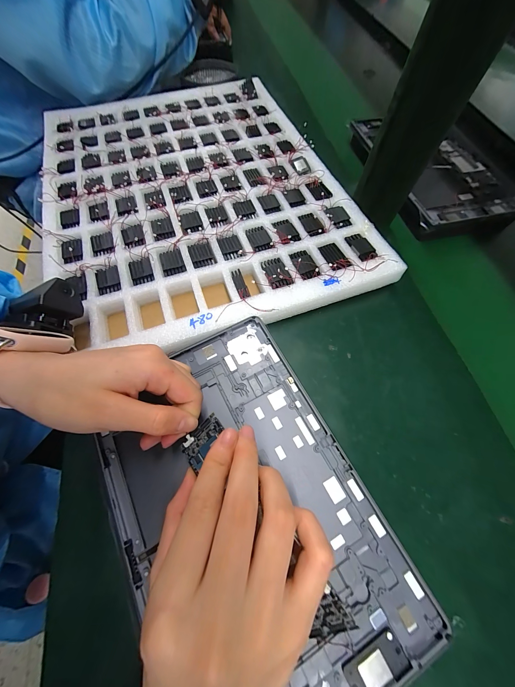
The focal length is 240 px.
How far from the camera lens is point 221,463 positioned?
13.2 cm

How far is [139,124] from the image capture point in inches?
15.35

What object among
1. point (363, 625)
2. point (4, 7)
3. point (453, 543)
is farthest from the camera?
point (4, 7)

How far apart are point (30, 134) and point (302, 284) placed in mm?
701

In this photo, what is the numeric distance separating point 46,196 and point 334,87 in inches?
35.00

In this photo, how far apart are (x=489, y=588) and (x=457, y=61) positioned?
40.0cm

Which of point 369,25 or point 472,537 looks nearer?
point 472,537

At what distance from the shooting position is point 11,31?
0.350 m

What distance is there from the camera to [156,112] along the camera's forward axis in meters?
0.401

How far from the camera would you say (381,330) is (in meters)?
0.264

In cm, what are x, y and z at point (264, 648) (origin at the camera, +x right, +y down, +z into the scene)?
(0.3, 12.1, 9.6)

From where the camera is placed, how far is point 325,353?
25.5 cm

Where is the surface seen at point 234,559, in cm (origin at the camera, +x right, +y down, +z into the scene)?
(-0.9, 8.9, 10.0)

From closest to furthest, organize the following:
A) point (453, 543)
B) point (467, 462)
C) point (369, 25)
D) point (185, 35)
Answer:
1. point (453, 543)
2. point (467, 462)
3. point (185, 35)
4. point (369, 25)

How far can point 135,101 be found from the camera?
0.407 m

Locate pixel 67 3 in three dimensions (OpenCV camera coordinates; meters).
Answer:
(-0.267, -0.477, 0.341)

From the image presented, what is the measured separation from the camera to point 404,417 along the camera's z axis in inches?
9.01

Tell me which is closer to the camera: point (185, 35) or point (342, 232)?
point (342, 232)

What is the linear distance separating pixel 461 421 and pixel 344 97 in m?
0.940

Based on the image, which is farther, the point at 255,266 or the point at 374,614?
the point at 255,266

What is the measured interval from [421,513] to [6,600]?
422 millimetres

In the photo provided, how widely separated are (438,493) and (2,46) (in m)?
0.803

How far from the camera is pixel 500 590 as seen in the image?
17.6cm
